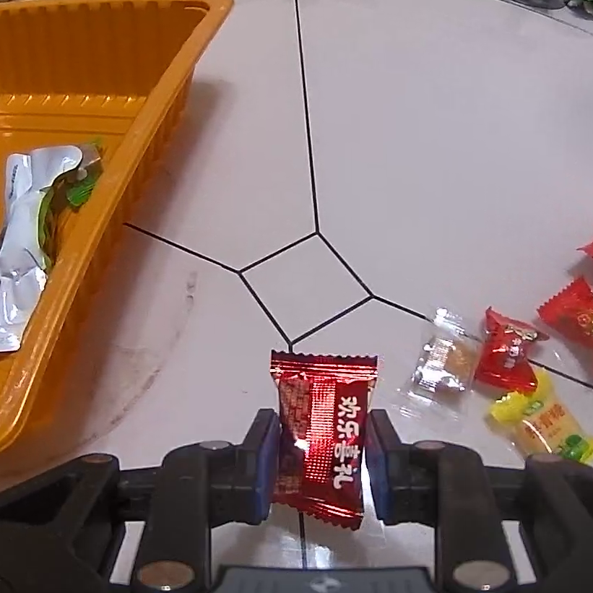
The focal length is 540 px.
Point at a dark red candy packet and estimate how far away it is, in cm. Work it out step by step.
Position in the image: (321, 433)
Opposite edges: (317, 518), (324, 355)
Apparent size = √((324 - 317)² + (518 - 355)²) = 163 px
Physical size ≈ 4.8 cm
Depth = focal length · physical size / apparent size = 540 · 4.8 / 163 = 15.9 cm
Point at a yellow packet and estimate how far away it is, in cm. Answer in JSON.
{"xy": [544, 426], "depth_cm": 19.8}
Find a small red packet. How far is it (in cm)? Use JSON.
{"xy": [591, 325], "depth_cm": 22.2}
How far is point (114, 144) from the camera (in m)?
0.29
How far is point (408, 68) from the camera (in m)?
0.35
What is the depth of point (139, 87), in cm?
31.3
